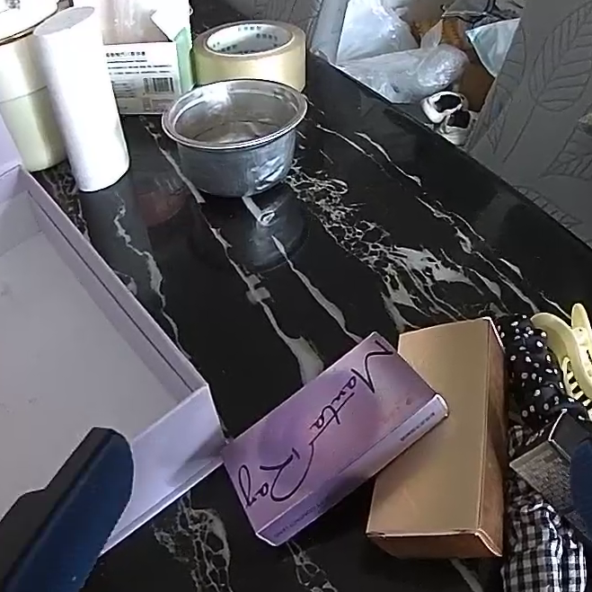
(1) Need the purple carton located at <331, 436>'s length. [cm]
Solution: 8.7
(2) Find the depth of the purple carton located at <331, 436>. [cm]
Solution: 21.0
